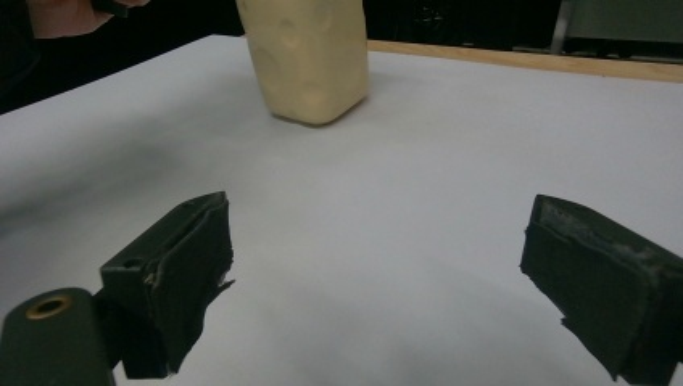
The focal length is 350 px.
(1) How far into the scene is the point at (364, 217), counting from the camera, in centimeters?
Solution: 21.7 centimeters.
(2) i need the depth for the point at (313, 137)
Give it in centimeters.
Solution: 30.1 centimeters.
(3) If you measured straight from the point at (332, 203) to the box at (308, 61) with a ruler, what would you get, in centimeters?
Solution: 11.6 centimeters.
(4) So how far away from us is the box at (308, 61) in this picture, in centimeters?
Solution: 27.0 centimeters.
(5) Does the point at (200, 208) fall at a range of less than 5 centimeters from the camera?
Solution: No.
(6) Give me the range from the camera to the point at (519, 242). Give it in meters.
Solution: 0.187 meters.
